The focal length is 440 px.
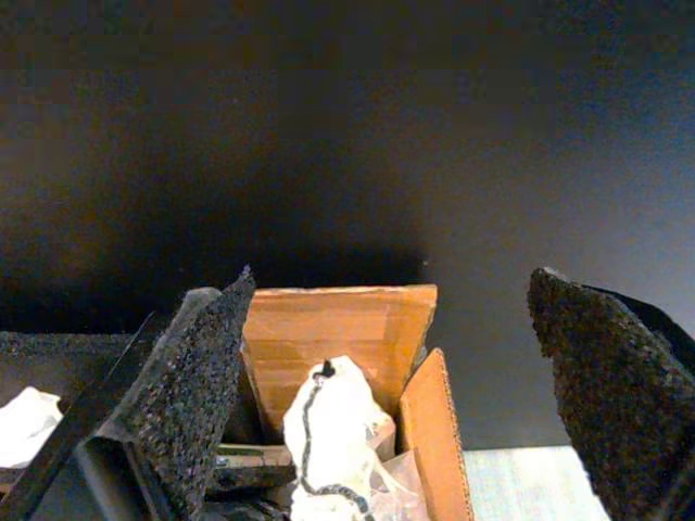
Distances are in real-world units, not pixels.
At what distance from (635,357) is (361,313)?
0.27 meters

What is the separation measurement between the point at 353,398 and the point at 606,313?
1.069ft

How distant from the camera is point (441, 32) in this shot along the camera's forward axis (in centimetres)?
19.7

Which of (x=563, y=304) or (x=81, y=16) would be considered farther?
(x=81, y=16)

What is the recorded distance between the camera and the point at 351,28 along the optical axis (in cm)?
19.4

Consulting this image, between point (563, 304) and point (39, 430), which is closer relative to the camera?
point (563, 304)

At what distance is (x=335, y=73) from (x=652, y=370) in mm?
185

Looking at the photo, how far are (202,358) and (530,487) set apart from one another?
0.82 m

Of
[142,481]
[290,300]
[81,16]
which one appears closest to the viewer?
[142,481]

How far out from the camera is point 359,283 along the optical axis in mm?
353

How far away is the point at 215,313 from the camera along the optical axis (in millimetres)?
83

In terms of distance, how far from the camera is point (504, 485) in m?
0.73

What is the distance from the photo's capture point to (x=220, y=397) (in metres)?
0.09

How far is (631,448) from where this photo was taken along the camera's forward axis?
0.07 metres

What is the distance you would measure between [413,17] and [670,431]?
182 millimetres

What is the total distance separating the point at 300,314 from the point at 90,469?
0.905 feet

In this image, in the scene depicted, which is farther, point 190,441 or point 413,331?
point 413,331

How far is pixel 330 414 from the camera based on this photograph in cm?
36.4

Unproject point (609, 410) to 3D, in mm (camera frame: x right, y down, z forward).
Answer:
(46, 27, 76)

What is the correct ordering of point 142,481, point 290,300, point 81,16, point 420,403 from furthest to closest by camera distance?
point 420,403, point 290,300, point 81,16, point 142,481

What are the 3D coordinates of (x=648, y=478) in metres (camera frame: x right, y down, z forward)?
(0.046, 0.034, 0.067)

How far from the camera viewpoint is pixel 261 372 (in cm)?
40.5

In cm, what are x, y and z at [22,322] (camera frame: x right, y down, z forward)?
(-27.8, 5.8, 38.0)
